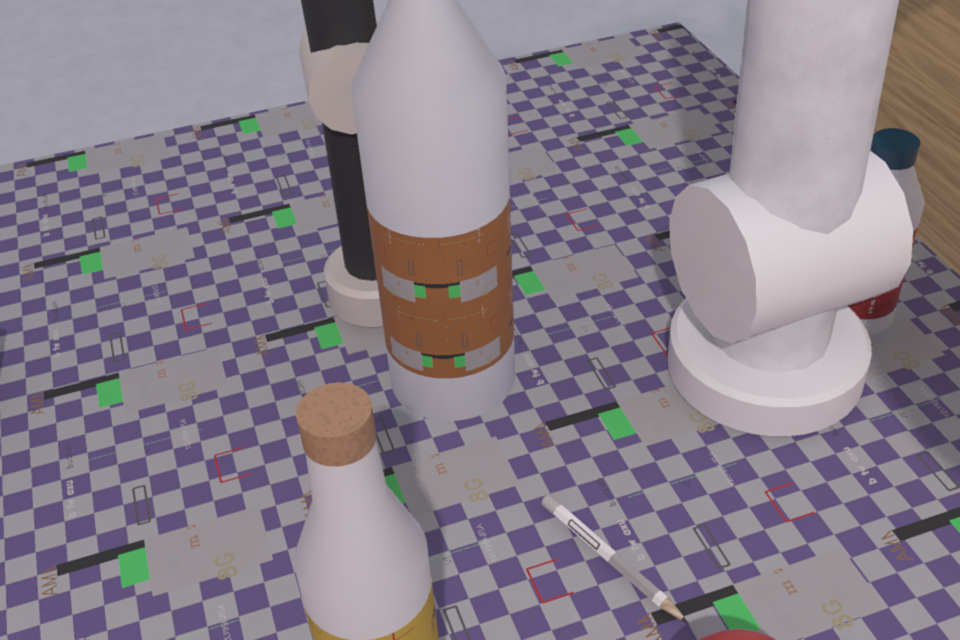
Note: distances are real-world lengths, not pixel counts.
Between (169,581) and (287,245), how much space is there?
32.8 cm

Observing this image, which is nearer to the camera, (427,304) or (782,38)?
(782,38)

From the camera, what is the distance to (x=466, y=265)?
66.0 cm

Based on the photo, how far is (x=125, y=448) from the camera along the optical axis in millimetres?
738

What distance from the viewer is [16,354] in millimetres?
814

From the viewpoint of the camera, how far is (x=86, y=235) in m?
0.923

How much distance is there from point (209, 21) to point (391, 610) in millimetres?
2994

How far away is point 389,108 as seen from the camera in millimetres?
594

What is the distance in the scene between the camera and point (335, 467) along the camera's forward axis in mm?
436

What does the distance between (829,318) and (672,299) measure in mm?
150

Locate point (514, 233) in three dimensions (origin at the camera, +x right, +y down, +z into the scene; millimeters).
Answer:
(28, -71, 899)

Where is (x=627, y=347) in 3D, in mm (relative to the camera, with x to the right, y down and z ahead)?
(106, 20, 791)

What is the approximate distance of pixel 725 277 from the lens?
667 mm

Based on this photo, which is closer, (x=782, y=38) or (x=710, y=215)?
(x=782, y=38)

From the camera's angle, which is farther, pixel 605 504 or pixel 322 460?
pixel 605 504

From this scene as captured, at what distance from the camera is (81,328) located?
32.80 inches

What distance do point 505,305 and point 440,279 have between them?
0.203ft
